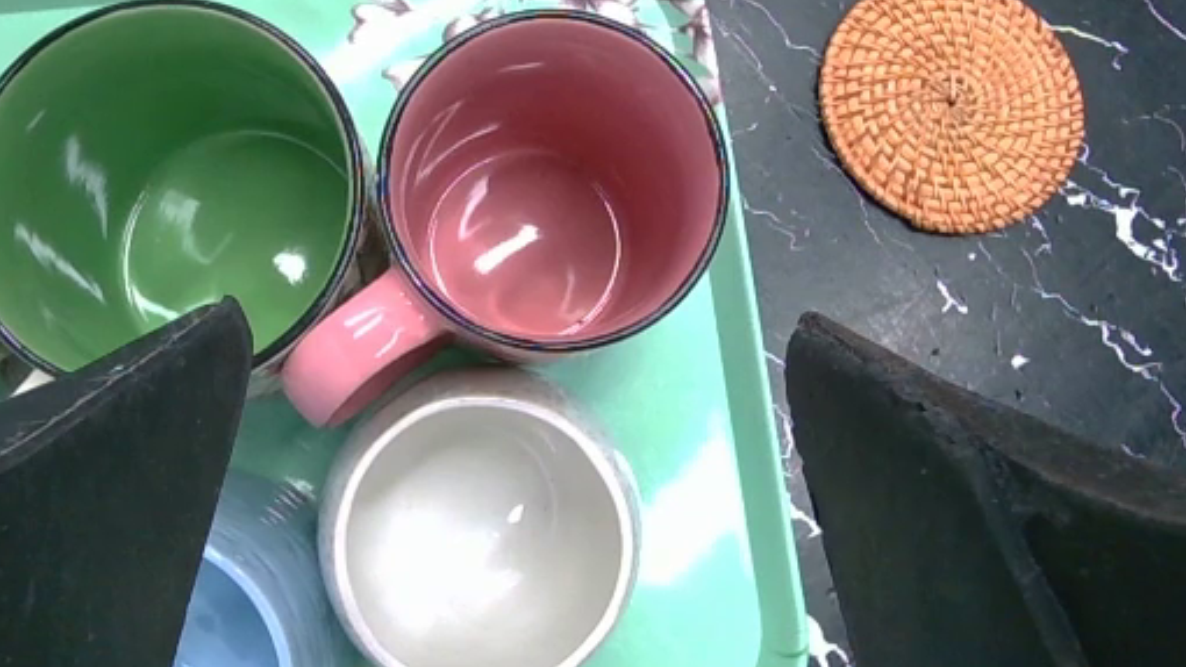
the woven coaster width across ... 10.6 cm
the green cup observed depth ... 31.4 cm
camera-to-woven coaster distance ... 35.9 cm
